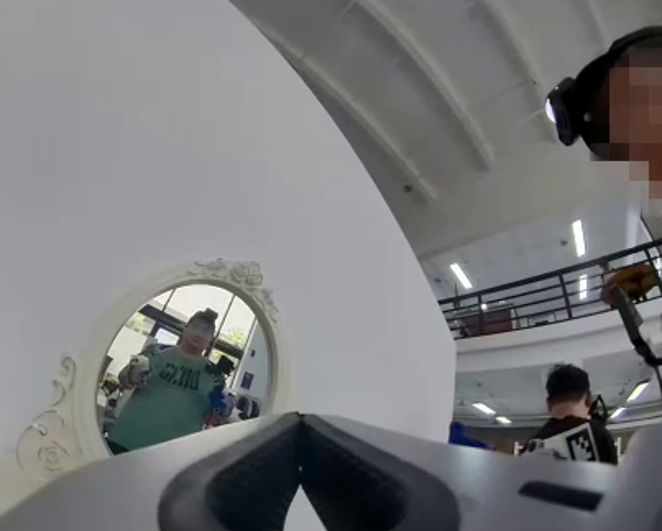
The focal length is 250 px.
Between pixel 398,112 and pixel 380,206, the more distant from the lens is pixel 398,112.
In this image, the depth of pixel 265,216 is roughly 3 ft.
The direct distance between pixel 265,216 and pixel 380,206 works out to 3 ft.
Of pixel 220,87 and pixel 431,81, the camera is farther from pixel 431,81.
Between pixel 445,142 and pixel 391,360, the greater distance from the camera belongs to pixel 445,142.
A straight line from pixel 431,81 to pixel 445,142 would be 4 ft long.
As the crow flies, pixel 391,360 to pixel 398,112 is 15 ft.
